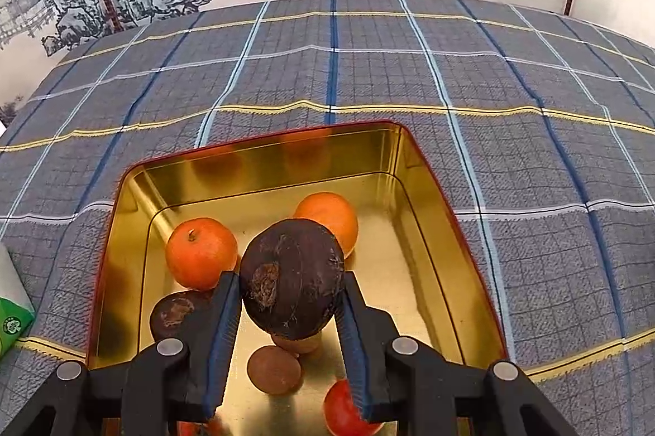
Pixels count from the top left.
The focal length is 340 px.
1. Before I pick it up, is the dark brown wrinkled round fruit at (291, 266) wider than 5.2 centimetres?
no
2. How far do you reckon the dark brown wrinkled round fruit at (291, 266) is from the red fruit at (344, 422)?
~7.8 centimetres
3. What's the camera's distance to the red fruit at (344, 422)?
~11.8 centimetres
